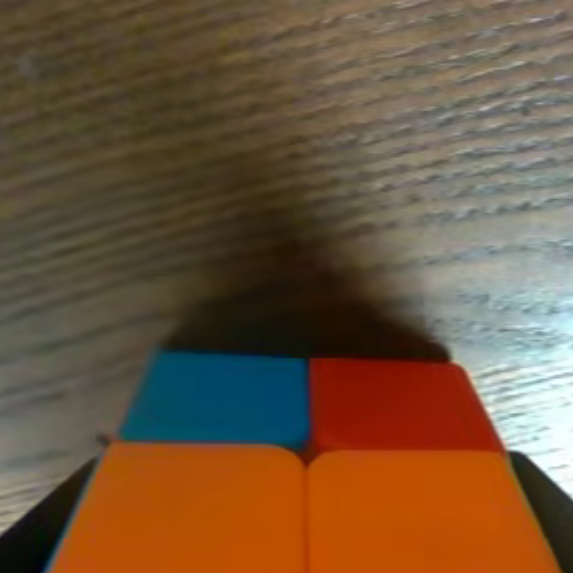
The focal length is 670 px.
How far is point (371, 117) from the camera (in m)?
0.095
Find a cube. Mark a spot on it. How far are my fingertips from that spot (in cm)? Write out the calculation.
Where the fingertips would meet: at (285, 493), depth ≈ 9.5 cm
Cube: at (426, 545), depth ≈ 6.7 cm
Forward = object depth − fingertip depth = 6.7 − 9.5 = -2.8 cm
Right of the fingertips ≈ 1.4 cm
Down from the fingertips ≈ -0.5 cm
Total distance = √(forward² + right² + down²) = √((-2.8)² + 1.4² + (-0.5)²) = 3.2 cm
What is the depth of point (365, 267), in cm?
10.2
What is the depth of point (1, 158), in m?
0.097
